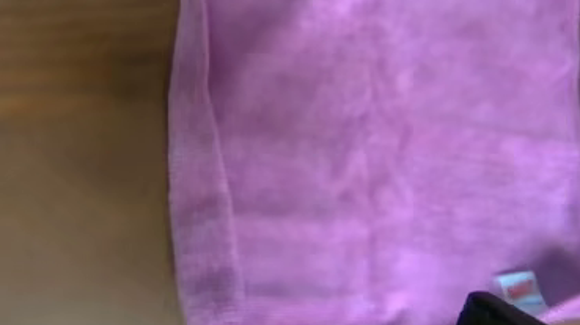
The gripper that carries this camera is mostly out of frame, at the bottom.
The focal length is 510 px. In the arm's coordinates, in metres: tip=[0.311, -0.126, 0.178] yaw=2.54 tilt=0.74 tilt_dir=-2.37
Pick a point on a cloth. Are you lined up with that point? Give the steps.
Cloth: at (381, 184)
Where the gripper would land if it went straight down: (151, 289)
Error right in the image ≈ 0.134 m
Error up in the image ≈ 0.061 m
Image right, in the arm's axes = (cos(yaw), sin(yaw)) = (cos(2.54), sin(2.54)) = (-0.824, 0.566)
Image up, in the arm's axes = (-sin(yaw), cos(yaw)) = (-0.566, -0.824)
Move = error right * image right + error up * image up = 0.134 * (-0.824, 0.566) + 0.061 * (-0.566, -0.824) = (-0.145, 0.026) m
Target = tip + move = (0.311, -0.126) + (-0.145, 0.026) = (0.166, -0.100) m
Distance to move = sqrt((-0.145)^2 + 0.026^2) = 0.147 m
Lined up (within 0.02 m)? 0.147 >= 0.02, so no
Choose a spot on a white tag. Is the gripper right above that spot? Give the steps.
White tag: at (521, 292)
Where the gripper would land if it went straight down: (151, 289)
Error right in the image ≈ 0.217 m
Error up in the image ≈ -0.002 m
Image right, in the arm's axes = (cos(yaw), sin(yaw)) = (cos(2.54), sin(2.54)) = (-0.824, 0.566)
Image up, in the arm's axes = (-sin(yaw), cos(yaw)) = (-0.566, -0.824)
Move = error right * image right + error up * image up = 0.217 * (-0.824, 0.566) + (-0.002) * (-0.566, -0.824) = (-0.178, 0.124) m
Target = tip + move = (0.311, -0.126) + (-0.178, 0.124) = (0.133, -0.002) m
Distance to move = sqrt((-0.178)^2 + 0.124^2) = 0.217 m
Lined up (within 0.02 m)? 0.217 >= 0.02, so no
